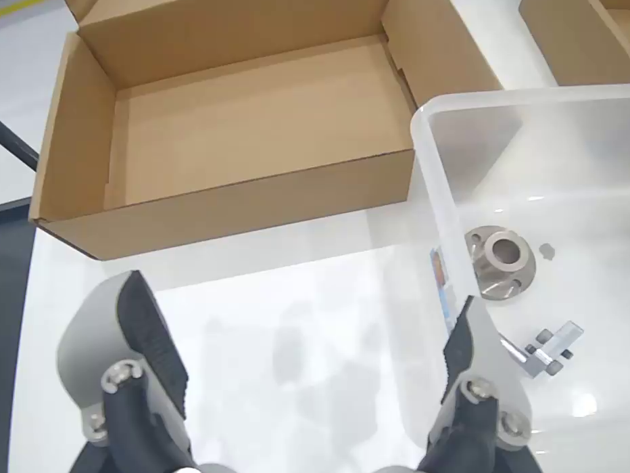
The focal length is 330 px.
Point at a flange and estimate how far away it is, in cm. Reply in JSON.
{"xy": [499, 258], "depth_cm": 22.8}
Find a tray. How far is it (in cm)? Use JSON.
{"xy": [434, 147], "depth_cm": 16.7}
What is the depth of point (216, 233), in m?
0.264
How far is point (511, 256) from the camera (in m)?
0.225
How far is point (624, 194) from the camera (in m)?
0.246
